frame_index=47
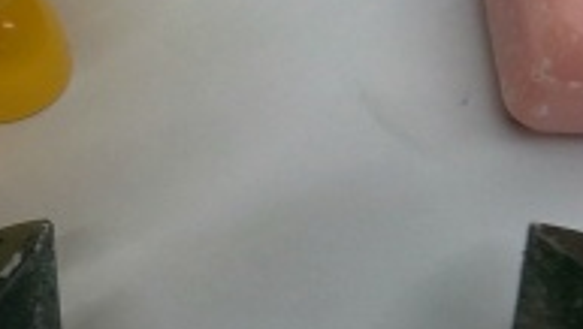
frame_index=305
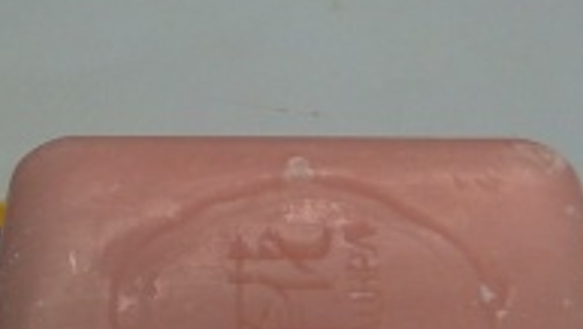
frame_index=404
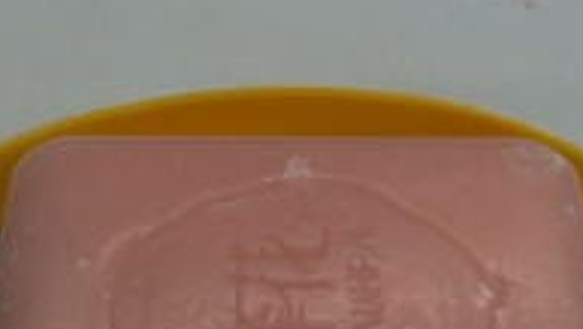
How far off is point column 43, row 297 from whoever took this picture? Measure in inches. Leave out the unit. 2.8
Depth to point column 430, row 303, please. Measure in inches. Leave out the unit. 3.0
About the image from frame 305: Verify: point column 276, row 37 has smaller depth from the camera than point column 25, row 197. no
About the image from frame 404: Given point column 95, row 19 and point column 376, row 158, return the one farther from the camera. point column 95, row 19
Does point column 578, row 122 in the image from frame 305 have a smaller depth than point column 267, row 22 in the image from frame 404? no
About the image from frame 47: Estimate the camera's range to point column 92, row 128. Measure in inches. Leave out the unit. 4.8
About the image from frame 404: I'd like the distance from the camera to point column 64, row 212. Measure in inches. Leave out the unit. 3.1
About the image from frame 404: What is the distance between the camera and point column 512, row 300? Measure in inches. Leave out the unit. 3.1
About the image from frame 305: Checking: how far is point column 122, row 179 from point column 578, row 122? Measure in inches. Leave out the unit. 10.0
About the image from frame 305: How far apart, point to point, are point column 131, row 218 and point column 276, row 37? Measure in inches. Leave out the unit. 9.1
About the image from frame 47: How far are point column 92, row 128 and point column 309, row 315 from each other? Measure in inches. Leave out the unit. 2.1
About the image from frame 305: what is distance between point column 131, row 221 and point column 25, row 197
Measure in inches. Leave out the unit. 0.6
